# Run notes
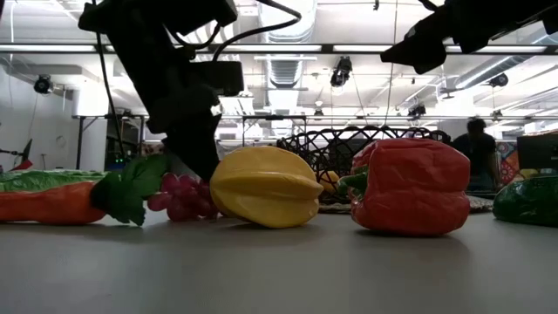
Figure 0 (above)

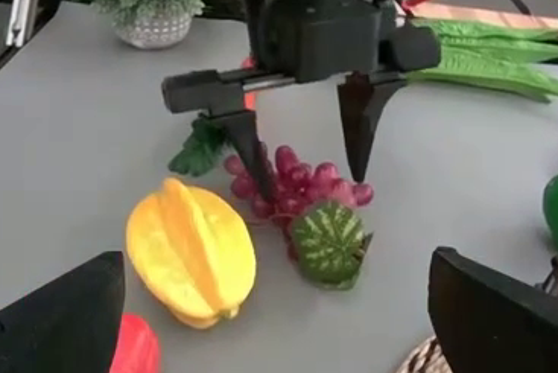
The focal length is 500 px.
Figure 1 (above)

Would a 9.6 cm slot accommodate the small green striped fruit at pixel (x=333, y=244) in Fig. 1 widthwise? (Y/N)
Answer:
Y
